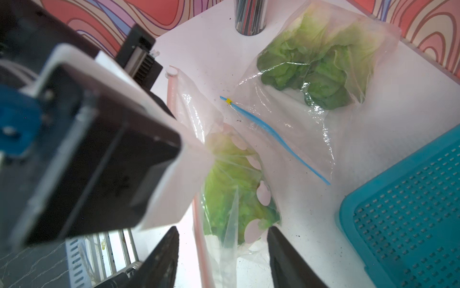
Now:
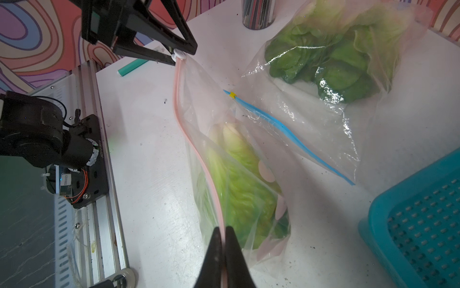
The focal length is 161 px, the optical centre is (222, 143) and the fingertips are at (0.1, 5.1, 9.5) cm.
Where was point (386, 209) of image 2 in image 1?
[353, 205]
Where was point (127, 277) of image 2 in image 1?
[137, 268]
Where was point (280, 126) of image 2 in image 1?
[271, 131]
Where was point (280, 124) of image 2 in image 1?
[271, 129]
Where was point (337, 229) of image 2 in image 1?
[317, 219]
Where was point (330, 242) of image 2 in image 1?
[312, 230]
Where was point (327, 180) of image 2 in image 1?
[310, 178]
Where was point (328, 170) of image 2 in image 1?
[311, 170]
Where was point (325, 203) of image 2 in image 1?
[308, 198]
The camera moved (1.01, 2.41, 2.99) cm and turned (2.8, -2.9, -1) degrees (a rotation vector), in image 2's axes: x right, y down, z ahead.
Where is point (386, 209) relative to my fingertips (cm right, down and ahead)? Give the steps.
Same point in image 1: (353, 205)
Lens distortion: small
With the camera's turn undone = (353, 205) rotated by (-2.8, 2.9, 1) degrees = (369, 220)
Shift in x = 369 − 386 = -17 px
Pixels from centre = 369 − 222 = 147 px
Depth = (focal length × move right − pixels from centre × move ahead) ÷ shift = (161 × 1.01 − 147 × 2.99) ÷ (-17) = (162.61 − 439.53) ÷ (-17) = -276.92 ÷ (-17) = 16.3 cm
Right of the camera ≈ 16.7 cm
Down from the camera ≈ 6.2 cm
Offset = (right, down, depth) − fingertips = (16.7, 6.2, 16.3) − (0.1, 5.1, 9.5) = (16.6, 1.1, 6.8) cm
Between the fingers? no
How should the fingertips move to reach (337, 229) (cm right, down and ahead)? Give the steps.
Same point in image 1: (317, 219)
Lens distortion: small
With the camera's turn undone = (317, 219) rotated by (-2.8, 2.9, 1) degrees = (329, 233)
Shift in x = 329 − 337 = -8 px, too small to triangulate
Estimated depth ≈ 23.7 cm
Right of the camera ≈ 17.0 cm
Down from the camera ≈ 11.8 cm
Offset = (right, down, depth) − fingertips = (17.0, 11.8, 23.7) − (0.1, 5.1, 9.5) = (16.9, 6.7, 14.2) cm
Between the fingers? no
